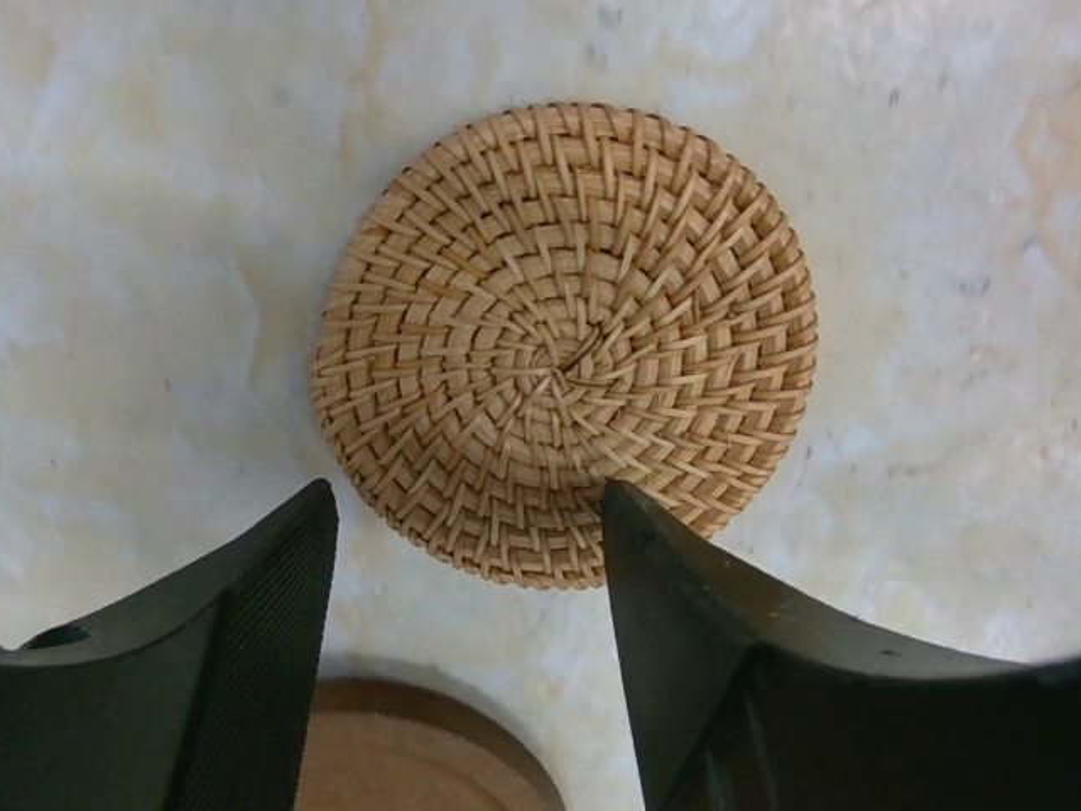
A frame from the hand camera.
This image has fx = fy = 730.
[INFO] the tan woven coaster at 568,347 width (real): 9.6 centimeters.
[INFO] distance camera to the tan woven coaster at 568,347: 14.4 centimeters.
